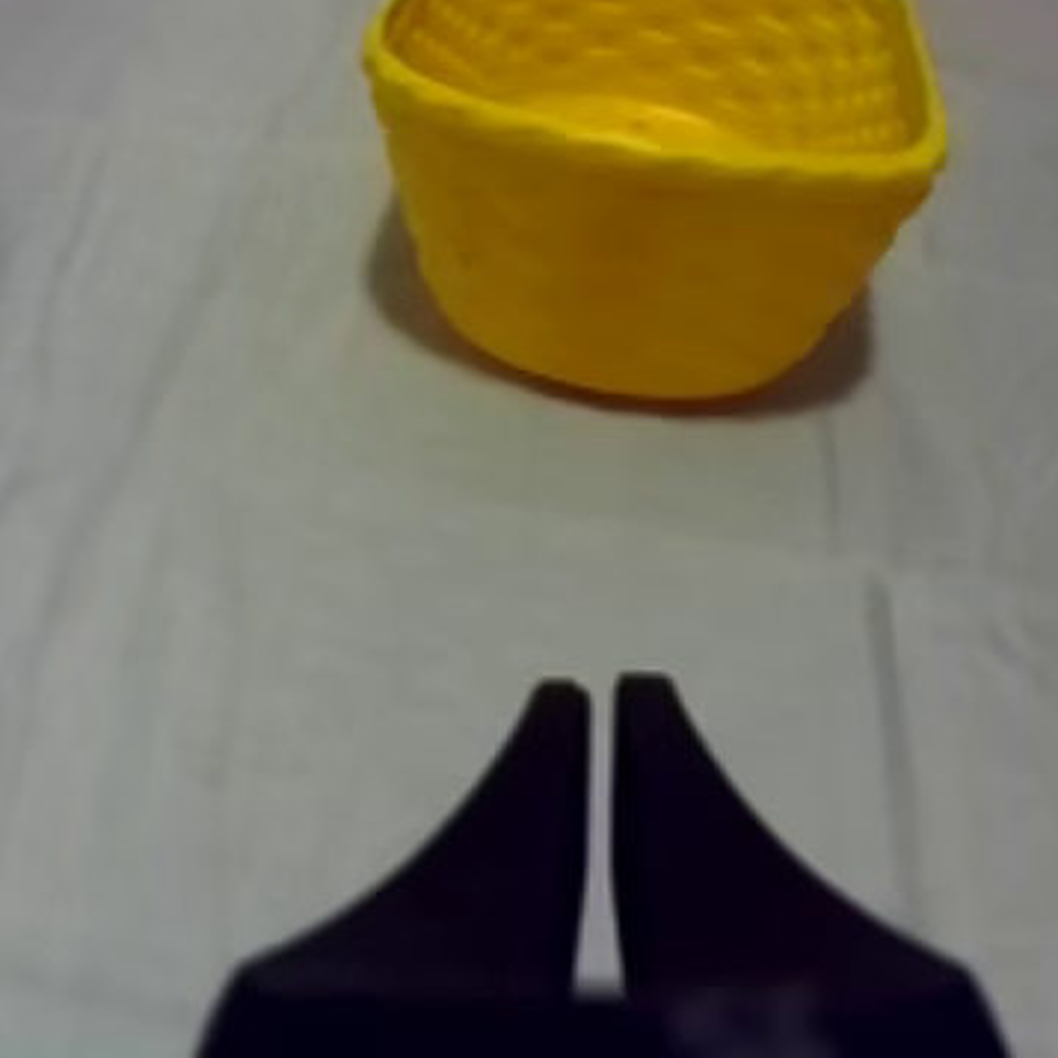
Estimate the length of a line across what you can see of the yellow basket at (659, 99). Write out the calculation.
True size ≈ 15.6 cm
Opposite edges: (395, 170), (935, 170)
Apparent size = 935 - 395 = 540 px
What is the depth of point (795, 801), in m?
0.29
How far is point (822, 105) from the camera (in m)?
0.46
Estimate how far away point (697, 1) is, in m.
0.47
